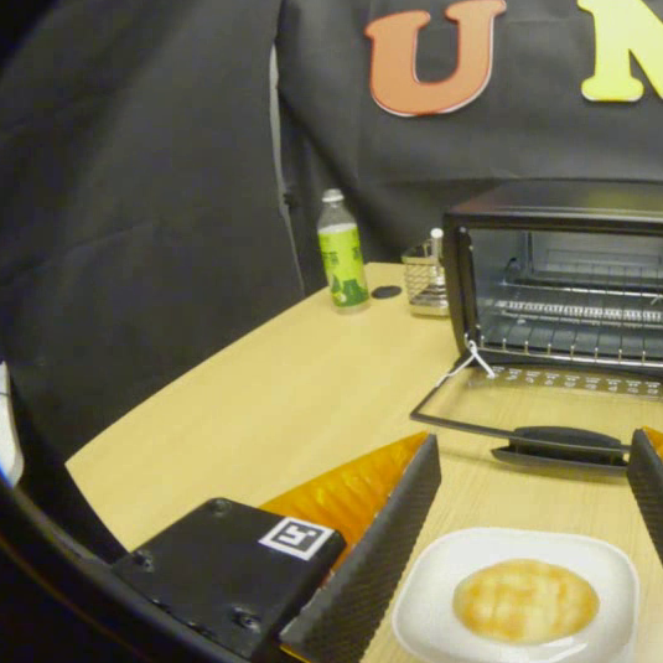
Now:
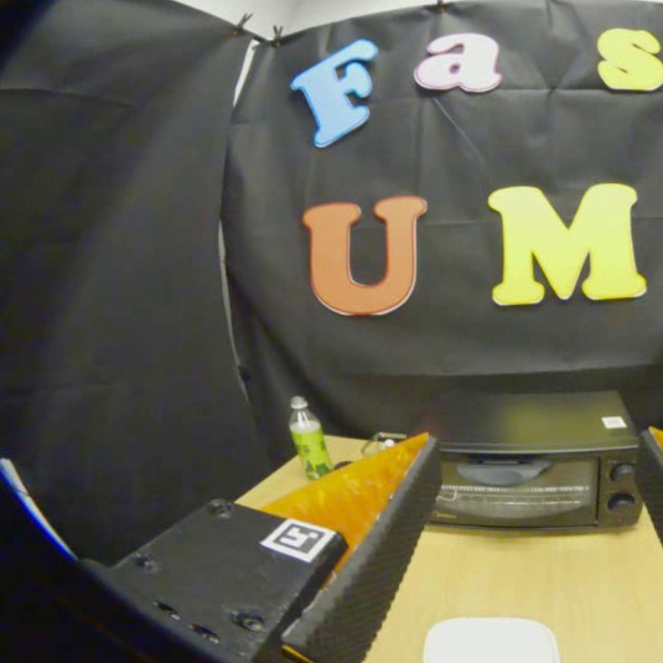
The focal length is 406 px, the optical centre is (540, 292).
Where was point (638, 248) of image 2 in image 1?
out of view
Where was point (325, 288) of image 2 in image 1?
[385, 90]
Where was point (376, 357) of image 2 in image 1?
[439, 166]
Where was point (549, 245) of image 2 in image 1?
[649, 46]
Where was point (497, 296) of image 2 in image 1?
[587, 90]
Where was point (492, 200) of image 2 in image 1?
[582, 1]
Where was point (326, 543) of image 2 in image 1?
on the gripper
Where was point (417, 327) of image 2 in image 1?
[489, 125]
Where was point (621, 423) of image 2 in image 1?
out of view
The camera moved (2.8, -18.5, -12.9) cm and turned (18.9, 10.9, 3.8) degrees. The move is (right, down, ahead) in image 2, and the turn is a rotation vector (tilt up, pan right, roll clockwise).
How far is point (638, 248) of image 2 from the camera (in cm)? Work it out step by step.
In image 1: out of view, so can't triangulate
Depth by eye ≈ 90.7 cm
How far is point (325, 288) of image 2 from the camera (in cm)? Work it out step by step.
In image 1: (385, 90)
Lens distortion: too large to triangulate
Depth by eye ≈ 86.9 cm
